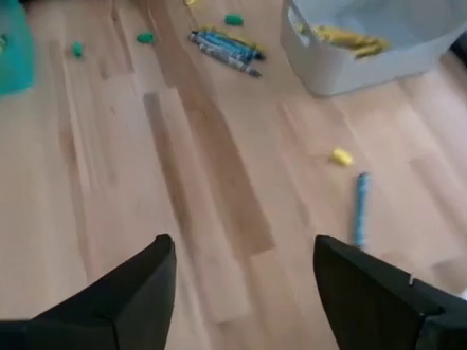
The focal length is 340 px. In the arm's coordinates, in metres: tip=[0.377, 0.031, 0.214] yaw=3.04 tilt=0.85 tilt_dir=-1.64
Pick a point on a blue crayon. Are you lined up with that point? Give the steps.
Blue crayon: pixel (360, 206)
Where the gripper would land if lowered vertically: (239, 327)
Error right in the picture ≈ 0.128 m
Error up in the picture ≈ 0.117 m
Picture right, in the arm's axes = (cos(yaw), sin(yaw)) = (cos(3.04), sin(3.04)) = (-0.995, 0.101)
Picture up, in the arm's axes = (-sin(yaw), cos(yaw)) = (-0.101, -0.995)
Move = error right × picture right + error up × picture up = 0.128 × (-0.995, 0.101) + 0.117 × (-0.101, -0.995) = (-0.139, -0.103) m
Target = tip + move = (0.377, 0.031) + (-0.139, -0.103) = (0.238, -0.072) m
Length of the move = √((-0.139)² + (-0.103)²) = 0.173 m
Lined up (within 0.02 m)? 0.173 ≥ 0.02, so no
